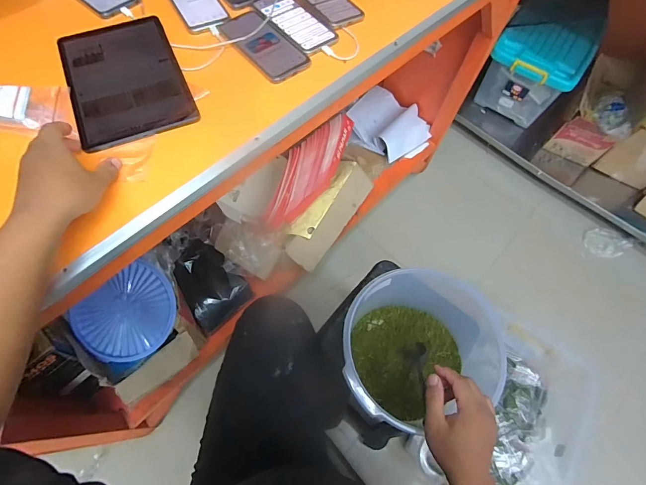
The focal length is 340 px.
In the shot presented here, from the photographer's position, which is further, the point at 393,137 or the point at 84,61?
the point at 393,137

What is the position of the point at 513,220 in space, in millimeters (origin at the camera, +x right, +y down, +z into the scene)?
(1013, -115, 1808)

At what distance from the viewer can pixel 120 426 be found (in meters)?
0.919

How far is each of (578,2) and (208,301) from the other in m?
1.954

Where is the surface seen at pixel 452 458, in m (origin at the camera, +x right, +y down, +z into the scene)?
(0.162, 0.268, 0.423)

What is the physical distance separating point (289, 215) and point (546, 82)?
1.249m

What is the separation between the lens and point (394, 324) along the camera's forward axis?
696 millimetres

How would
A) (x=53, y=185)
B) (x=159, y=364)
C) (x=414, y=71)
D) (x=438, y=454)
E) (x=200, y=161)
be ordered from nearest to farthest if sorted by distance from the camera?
(x=53, y=185)
(x=438, y=454)
(x=200, y=161)
(x=159, y=364)
(x=414, y=71)

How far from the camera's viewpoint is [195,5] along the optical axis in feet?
2.032

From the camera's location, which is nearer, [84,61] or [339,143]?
[84,61]

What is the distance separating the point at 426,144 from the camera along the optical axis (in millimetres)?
1458

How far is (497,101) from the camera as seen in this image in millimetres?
1613

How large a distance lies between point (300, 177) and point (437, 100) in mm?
732

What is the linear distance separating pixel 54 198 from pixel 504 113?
5.988ft

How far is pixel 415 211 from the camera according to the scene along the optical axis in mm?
2068

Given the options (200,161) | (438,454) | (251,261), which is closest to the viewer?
(438,454)

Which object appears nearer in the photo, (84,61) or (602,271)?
(84,61)

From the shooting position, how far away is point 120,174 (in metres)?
0.458

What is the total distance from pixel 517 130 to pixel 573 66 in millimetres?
327

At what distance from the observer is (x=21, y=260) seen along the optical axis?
0.322 metres

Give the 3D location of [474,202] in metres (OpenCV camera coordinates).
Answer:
(0.851, -0.222, 1.906)

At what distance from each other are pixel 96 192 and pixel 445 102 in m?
1.279

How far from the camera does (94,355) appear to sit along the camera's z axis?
83.5 cm
